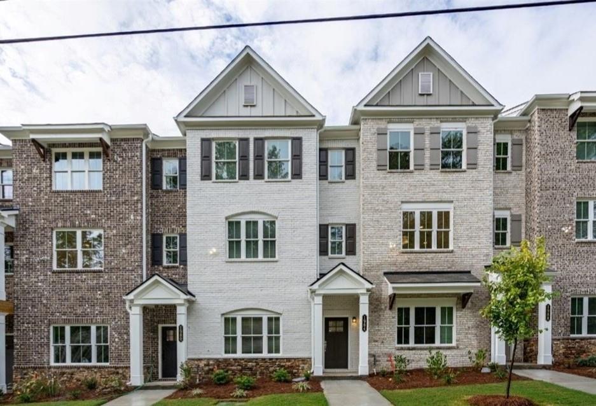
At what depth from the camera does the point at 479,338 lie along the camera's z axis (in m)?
13.0

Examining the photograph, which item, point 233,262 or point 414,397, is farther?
point 233,262

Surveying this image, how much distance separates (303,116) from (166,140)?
570 cm

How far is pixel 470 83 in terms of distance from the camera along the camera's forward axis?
13305 mm

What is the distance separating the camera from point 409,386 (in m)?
10.9

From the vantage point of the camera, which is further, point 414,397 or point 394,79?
point 394,79

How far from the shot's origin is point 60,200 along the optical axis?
13.7 metres

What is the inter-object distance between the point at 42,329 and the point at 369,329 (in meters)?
12.5

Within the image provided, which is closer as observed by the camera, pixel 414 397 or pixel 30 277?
pixel 414 397

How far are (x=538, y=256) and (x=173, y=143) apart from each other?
13.0m

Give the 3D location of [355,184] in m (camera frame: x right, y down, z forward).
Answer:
(2.34, -0.76, 14.09)

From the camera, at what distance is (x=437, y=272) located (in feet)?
43.5

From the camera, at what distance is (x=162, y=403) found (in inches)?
402

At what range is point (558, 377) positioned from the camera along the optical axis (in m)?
11.4

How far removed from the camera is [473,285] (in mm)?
12305

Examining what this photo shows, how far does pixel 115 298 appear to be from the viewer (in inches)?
530

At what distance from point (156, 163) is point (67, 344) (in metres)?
7.73

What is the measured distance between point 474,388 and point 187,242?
10.7 meters

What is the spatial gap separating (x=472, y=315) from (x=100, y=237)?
1468 centimetres

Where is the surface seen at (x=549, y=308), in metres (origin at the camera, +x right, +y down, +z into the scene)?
(9.22, 3.88, 12.76)

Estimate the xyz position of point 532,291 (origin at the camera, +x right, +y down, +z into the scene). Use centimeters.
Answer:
(560, 210, 831)
